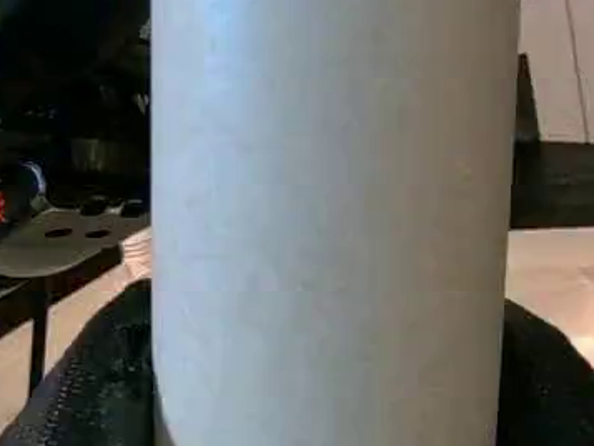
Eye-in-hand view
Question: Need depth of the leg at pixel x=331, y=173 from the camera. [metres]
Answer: 0.063

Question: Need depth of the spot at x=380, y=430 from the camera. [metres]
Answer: 0.065

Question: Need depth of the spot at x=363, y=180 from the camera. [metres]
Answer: 0.063

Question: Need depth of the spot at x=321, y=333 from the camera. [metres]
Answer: 0.063

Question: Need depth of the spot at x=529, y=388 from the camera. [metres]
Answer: 0.078

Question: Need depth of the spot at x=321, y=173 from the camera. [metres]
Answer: 0.063

